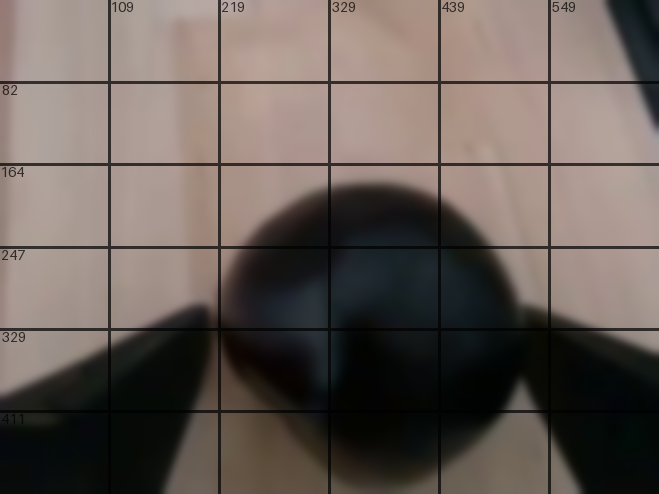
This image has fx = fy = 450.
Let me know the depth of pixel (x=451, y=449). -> 8.4 centimeters
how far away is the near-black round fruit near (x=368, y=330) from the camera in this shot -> 7.8 centimeters
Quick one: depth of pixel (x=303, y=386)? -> 8.1 centimeters
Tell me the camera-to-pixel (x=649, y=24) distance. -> 15.5 centimeters
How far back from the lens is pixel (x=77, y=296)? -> 11.2 centimeters
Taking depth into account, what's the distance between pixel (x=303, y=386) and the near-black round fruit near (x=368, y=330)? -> 1.6 centimeters
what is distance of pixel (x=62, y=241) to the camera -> 11.6 centimeters
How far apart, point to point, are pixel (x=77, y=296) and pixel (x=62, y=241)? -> 1.6 centimeters
